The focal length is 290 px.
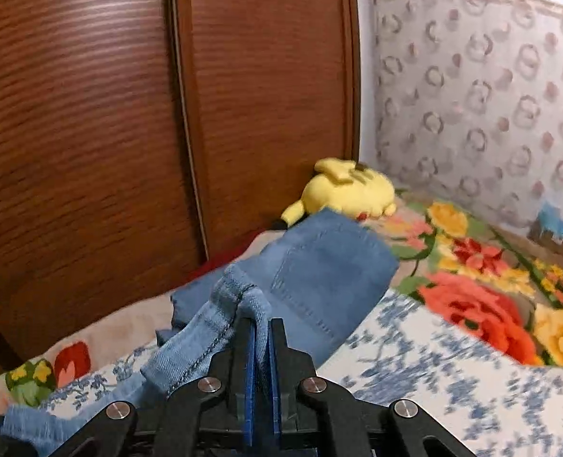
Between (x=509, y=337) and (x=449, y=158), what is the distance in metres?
1.37

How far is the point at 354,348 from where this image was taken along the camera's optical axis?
280 mm

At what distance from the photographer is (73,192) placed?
1.683ft

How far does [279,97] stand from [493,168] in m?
1.46

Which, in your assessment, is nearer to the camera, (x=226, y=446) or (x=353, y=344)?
(x=226, y=446)

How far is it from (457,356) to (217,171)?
65.3cm

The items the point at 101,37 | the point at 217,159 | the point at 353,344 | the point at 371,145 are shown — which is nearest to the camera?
the point at 353,344

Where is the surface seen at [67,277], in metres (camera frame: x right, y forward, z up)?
(-0.493, 0.548, -0.104)

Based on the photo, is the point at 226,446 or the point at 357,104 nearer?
the point at 226,446

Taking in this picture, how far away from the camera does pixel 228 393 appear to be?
0.242 feet

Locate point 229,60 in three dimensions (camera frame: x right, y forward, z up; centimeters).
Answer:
(-12.0, 64.1, 41.9)

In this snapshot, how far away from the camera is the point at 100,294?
625mm

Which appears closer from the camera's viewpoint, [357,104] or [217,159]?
[217,159]

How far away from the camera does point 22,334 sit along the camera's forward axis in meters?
0.47

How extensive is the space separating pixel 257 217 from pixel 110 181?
440mm

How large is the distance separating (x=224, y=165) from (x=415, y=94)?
1.53 meters

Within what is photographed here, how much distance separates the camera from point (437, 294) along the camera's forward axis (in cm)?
75.4

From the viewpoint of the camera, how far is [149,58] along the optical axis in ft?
1.74

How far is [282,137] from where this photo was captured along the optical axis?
85.4 centimetres

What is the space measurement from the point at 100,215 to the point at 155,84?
322 millimetres

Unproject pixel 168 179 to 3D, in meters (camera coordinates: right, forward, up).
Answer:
(-0.271, 0.677, 0.122)

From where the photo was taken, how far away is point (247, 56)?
0.67 m

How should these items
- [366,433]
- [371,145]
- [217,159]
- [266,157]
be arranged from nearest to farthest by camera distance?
[366,433], [217,159], [266,157], [371,145]
